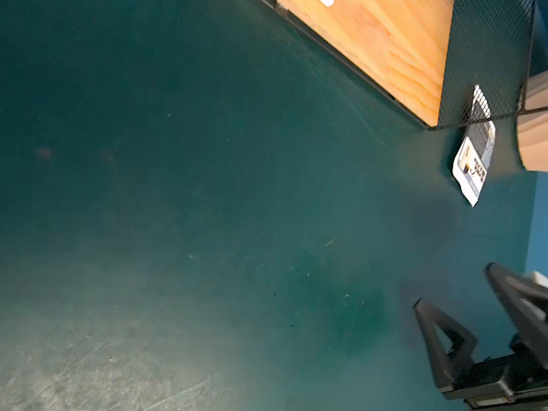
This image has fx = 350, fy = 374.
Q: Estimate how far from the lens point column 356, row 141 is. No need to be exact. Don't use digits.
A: Thirty centimetres.
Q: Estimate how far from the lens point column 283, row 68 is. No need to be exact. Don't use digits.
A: Twenty-five centimetres.
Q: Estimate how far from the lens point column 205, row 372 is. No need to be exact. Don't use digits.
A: Twenty-two centimetres.
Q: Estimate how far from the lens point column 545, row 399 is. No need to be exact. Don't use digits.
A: Twenty-four centimetres.
